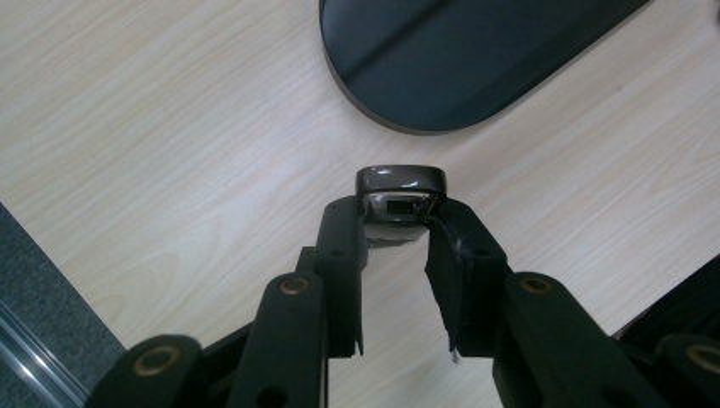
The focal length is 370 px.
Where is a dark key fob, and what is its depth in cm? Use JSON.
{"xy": [401, 184], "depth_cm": 10.3}
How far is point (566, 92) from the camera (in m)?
0.270
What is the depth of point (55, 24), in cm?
25.1
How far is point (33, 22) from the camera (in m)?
0.250
